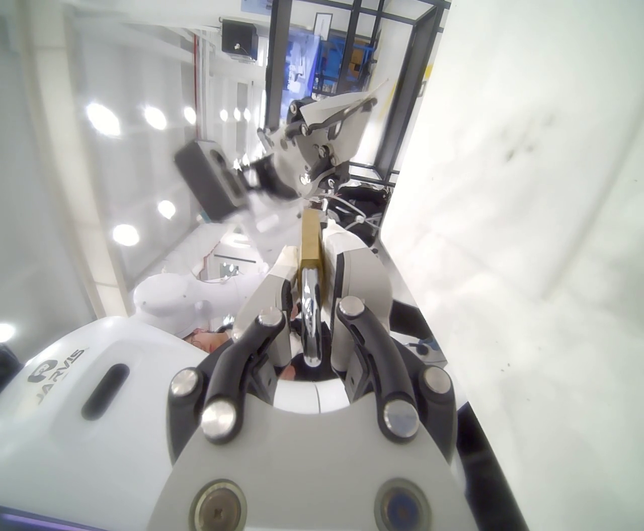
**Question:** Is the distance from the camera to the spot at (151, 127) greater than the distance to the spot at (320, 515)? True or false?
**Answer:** True.

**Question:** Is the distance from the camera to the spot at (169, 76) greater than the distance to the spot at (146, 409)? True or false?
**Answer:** True.

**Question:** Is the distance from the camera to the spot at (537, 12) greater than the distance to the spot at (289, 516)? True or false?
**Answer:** True.

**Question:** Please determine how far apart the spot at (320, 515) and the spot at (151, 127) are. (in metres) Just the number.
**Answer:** 5.273

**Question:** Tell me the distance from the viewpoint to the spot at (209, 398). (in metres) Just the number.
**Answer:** 0.064

